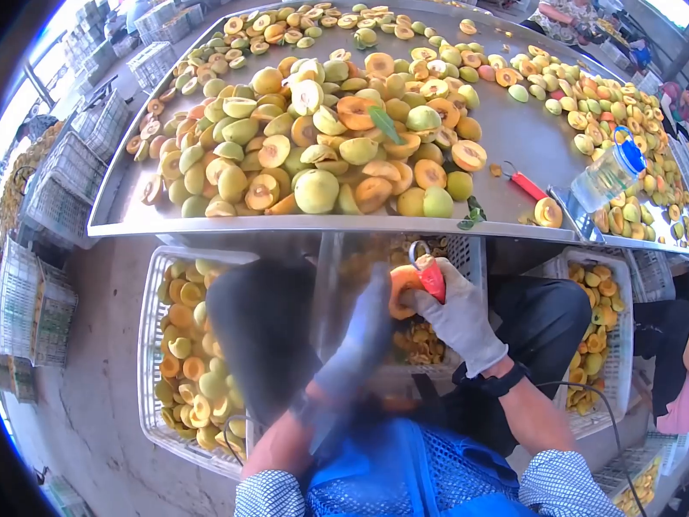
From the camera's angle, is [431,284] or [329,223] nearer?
[431,284]

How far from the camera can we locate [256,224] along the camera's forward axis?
385 millimetres

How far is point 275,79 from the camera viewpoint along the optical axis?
1.323 feet

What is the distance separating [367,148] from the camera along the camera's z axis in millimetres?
355

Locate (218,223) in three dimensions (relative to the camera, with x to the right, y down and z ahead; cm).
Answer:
(-20.6, -5.6, 39.3)

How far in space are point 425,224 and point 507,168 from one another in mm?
285

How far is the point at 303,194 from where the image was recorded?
35.6 cm

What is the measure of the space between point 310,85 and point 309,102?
29 mm

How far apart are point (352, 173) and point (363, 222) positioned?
9.8cm

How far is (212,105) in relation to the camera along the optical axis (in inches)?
14.87

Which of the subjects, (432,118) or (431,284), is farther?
(432,118)

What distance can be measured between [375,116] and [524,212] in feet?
1.079

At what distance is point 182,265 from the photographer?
0.616 m

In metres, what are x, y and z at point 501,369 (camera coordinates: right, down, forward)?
(0.182, 0.132, 0.253)

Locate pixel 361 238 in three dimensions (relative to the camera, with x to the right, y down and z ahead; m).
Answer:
(0.052, -0.061, 0.802)

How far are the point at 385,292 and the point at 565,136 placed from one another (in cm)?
69.3

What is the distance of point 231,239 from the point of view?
581 millimetres

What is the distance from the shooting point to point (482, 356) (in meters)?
0.263

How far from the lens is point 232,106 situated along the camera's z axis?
36.8 centimetres

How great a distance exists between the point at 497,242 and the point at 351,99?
603 millimetres

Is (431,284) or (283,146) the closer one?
(431,284)
